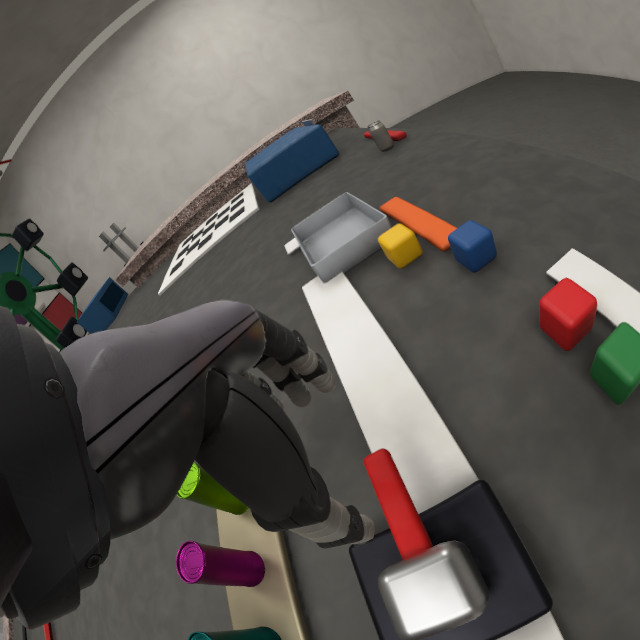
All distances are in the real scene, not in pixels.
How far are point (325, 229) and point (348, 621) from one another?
70.9 centimetres

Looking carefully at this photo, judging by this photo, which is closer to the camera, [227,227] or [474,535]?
[474,535]

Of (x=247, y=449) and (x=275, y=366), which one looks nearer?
(x=247, y=449)

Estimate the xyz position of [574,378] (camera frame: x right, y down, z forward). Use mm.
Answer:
(247, 57, 214)

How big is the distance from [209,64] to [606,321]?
15.736 ft

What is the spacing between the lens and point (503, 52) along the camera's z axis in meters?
3.22

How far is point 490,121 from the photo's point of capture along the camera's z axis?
2.47m

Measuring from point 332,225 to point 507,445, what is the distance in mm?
586

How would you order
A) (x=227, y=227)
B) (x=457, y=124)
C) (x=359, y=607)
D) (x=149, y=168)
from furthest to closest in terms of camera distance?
1. (x=149, y=168)
2. (x=457, y=124)
3. (x=227, y=227)
4. (x=359, y=607)

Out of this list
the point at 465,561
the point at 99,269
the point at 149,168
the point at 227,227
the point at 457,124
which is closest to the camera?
the point at 465,561

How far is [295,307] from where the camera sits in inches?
21.92

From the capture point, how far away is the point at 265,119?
11.803 ft

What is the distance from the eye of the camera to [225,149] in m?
3.71

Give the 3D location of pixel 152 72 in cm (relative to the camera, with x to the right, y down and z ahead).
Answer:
(-233.0, -344.3, 270.7)

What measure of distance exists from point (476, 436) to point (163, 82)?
16.029ft

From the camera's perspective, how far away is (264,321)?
5.31 inches

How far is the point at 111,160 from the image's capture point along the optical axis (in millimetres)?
3249

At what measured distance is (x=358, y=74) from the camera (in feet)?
11.29

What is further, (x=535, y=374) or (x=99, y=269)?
(x=99, y=269)

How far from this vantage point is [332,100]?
1496 mm

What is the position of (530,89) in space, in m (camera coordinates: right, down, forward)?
(2.925, -3.202, 2.559)

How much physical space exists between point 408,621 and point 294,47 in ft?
16.41

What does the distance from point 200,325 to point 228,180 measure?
6.084 feet
